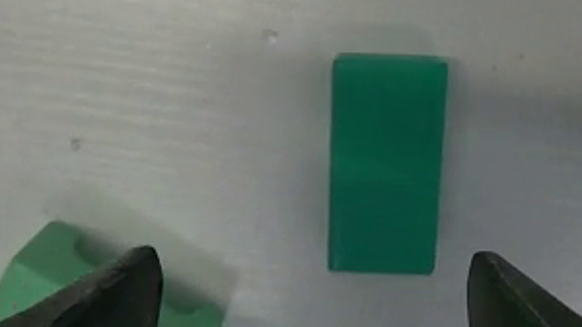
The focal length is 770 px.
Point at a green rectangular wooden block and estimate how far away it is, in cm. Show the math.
Pixel: (390, 98)
Opposite edges: (383, 271), (391, 55)
Span in pixels = √((391 - 383)² + (271 - 55)²) = 216 px
Real span ≈ 5.9 cm
Distance from the camera = focal length × real span / span in pixels = 770 × 5.9 / 216 = 21.0 cm
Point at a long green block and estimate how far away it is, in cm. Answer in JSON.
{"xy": [57, 255], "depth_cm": 20.8}
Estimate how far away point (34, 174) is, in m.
0.219
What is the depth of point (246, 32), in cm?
20.9
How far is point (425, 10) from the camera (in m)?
0.208
